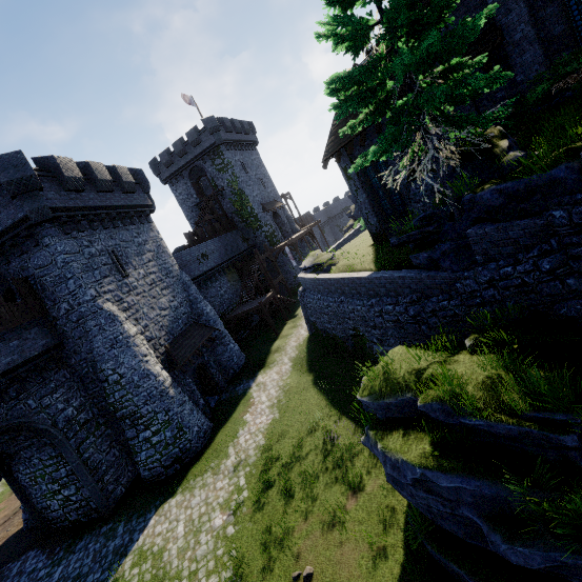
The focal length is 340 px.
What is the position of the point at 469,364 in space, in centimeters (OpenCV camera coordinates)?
(415, 169, 808)

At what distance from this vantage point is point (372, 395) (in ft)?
31.5

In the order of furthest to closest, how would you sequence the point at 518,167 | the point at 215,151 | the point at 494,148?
the point at 215,151 > the point at 494,148 > the point at 518,167

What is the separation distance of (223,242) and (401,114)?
28.6 m

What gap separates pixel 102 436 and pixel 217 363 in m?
8.92

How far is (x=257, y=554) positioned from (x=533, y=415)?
9090 millimetres

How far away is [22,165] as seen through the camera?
14721 mm

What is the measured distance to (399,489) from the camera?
29.1 feet

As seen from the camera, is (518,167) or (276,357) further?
(276,357)

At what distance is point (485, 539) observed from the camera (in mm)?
7158

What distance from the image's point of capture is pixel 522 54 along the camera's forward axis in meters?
12.3

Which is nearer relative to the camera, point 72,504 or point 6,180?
point 6,180

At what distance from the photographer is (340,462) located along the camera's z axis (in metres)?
12.6

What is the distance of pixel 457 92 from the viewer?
812 cm

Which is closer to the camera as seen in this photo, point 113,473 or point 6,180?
point 6,180

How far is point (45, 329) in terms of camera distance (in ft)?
54.6

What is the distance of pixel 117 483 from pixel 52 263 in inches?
462

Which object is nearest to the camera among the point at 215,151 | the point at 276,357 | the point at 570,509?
the point at 570,509

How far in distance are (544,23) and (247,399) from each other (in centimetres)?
2175

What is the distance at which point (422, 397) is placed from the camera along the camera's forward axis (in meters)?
8.07

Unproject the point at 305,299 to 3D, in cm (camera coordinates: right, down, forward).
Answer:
(94, 49, 2239)

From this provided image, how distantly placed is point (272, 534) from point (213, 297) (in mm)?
22968

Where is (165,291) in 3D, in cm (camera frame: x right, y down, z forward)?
(-860, -6, 2279)
